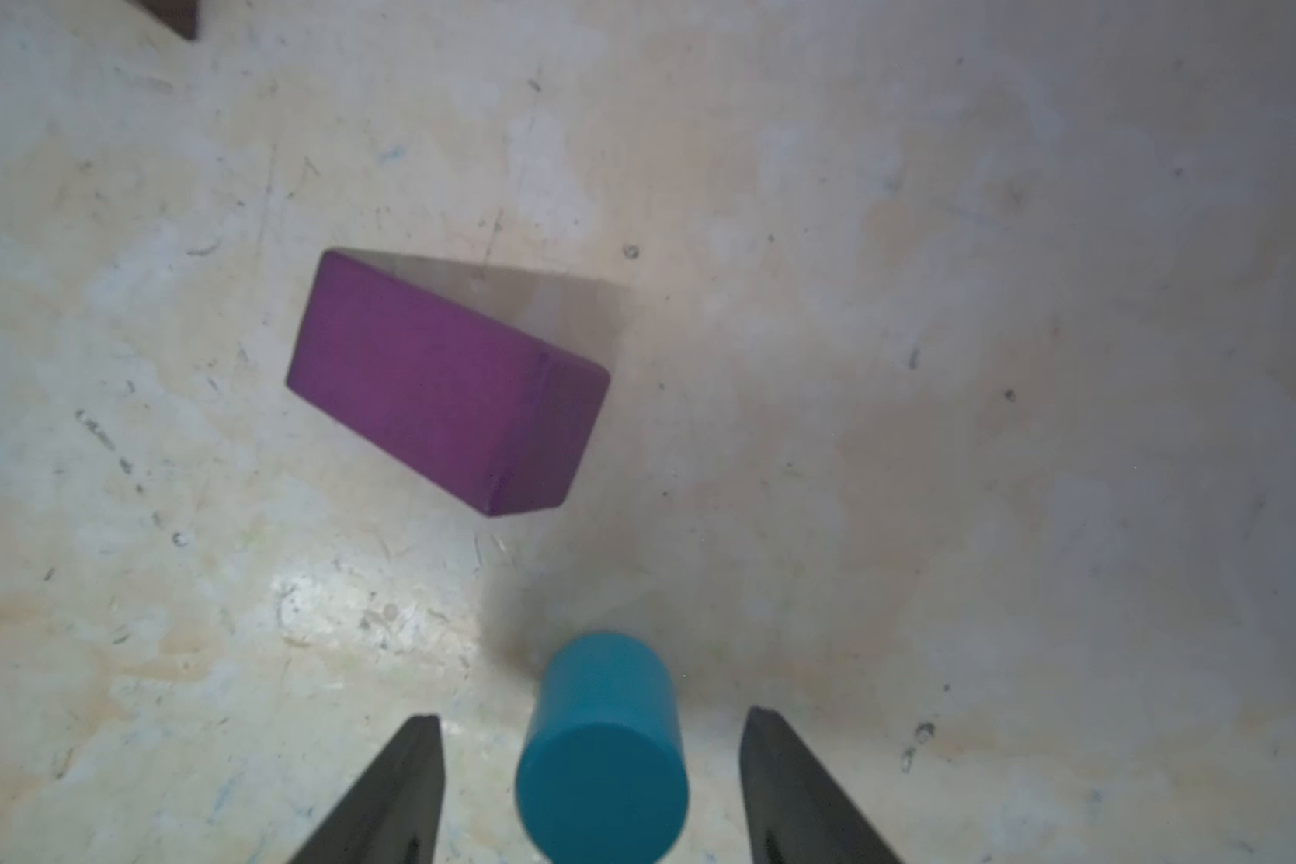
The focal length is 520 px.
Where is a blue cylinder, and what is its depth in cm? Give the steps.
Pixel: (599, 778)
Edges: (524, 748), (682, 748)
Apparent size = 682 − 524 = 158 px
Real size ≈ 2.7 cm
Depth = focal length × real size ÷ apparent size = 520 × 2.7 ÷ 158 = 8.9 cm
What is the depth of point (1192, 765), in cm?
11.1
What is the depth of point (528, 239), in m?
0.106
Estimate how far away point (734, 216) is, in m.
0.104
